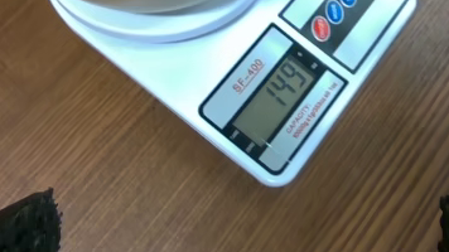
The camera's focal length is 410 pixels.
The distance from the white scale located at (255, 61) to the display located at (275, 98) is 0.024 m.
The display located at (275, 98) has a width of 0.021 m.
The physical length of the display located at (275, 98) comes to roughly 0.051 m.
